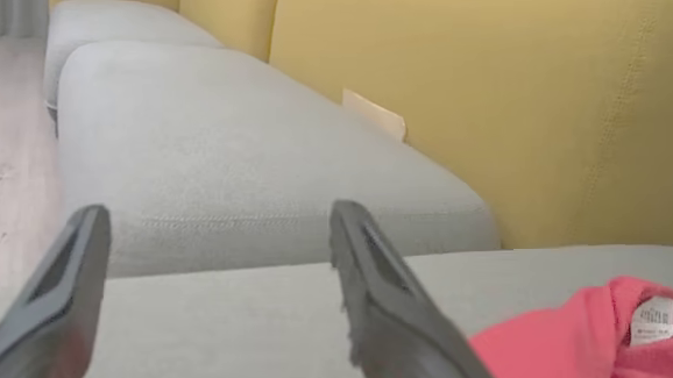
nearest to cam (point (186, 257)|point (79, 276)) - point (79, 276)
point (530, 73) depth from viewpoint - 85.7 centimetres
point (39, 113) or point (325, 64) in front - point (325, 64)
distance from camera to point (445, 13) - 101.1 centimetres
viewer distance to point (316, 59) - 142.1 centimetres
